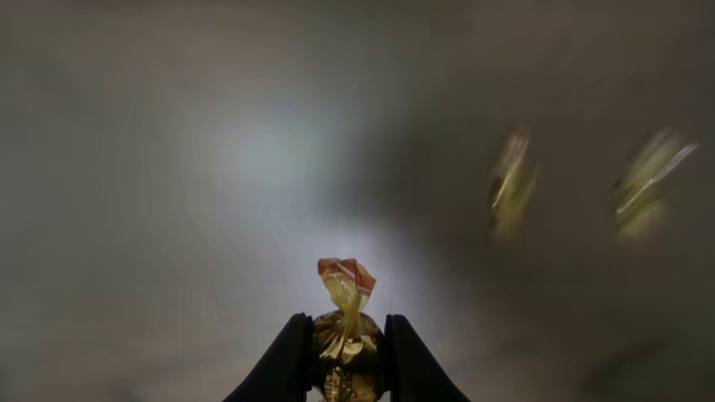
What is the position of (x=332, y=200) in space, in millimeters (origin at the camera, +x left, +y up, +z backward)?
(15, 3, -239)

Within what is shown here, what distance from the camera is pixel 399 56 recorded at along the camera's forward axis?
0.743 feet

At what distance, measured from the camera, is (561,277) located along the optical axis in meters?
0.240

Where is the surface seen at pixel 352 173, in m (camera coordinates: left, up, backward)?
(0.002, 0.020, -0.237)

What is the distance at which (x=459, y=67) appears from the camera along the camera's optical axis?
226mm

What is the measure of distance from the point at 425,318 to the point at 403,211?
7.5cm

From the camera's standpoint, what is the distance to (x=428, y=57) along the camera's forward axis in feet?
0.740

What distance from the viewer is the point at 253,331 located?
25.4 centimetres

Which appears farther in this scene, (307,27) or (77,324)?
(77,324)

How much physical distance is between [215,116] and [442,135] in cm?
14.7

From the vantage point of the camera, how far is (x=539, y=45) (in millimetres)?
222

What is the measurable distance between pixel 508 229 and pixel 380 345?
0.181 m

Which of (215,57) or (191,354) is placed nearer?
(215,57)

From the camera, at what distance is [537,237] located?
237 mm

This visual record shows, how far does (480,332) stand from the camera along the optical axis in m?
0.247

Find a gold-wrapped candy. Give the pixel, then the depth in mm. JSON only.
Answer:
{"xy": [345, 293], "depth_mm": 86}

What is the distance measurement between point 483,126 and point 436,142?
0.101ft
